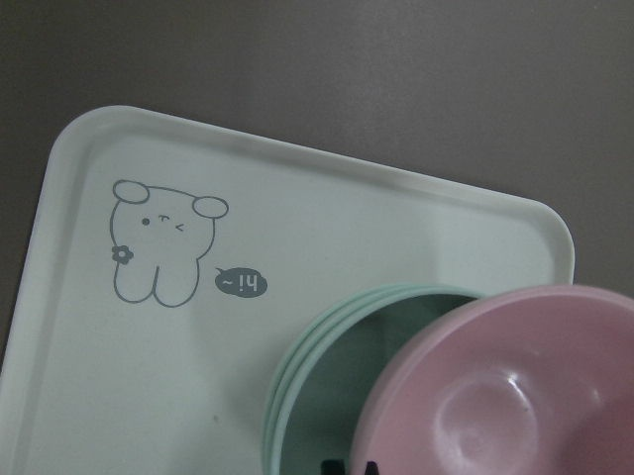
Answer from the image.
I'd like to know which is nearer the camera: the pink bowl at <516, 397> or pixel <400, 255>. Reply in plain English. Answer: Comparing the pink bowl at <516, 397> with pixel <400, 255>, the nearer to the camera is the pink bowl at <516, 397>.
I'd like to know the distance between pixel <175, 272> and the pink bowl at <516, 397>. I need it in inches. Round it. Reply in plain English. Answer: Between pixel <175, 272> and the pink bowl at <516, 397>, the distance is 7 inches.
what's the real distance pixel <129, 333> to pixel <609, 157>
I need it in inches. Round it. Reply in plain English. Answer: Pixel <129, 333> and pixel <609, 157> are 13 inches apart.
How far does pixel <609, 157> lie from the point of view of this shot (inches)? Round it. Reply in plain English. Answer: Pixel <609, 157> lies at roughly 12 inches from the camera.
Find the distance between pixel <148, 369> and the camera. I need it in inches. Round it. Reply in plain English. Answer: The range from the camera to pixel <148, 369> is 9 inches.
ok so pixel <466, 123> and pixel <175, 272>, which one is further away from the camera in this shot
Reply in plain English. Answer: Of pixel <466, 123> and pixel <175, 272>, the more distant from the viewpoint is pixel <466, 123>.
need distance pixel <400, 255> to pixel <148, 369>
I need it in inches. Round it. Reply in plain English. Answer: Going straight from pixel <400, 255> to pixel <148, 369> covers 6 inches.
